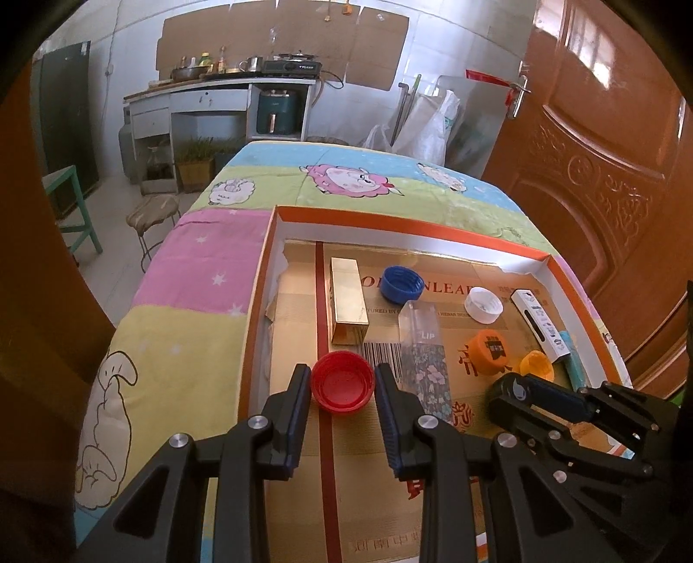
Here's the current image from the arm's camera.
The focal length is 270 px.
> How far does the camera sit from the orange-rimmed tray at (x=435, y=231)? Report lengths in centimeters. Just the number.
21.5
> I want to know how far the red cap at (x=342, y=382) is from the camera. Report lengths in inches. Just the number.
5.2
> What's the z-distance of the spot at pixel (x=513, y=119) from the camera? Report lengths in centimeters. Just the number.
62.7
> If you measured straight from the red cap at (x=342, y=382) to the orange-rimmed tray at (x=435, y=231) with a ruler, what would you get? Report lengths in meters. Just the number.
0.155
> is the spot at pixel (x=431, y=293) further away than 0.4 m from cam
No.
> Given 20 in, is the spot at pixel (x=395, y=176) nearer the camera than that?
Yes.
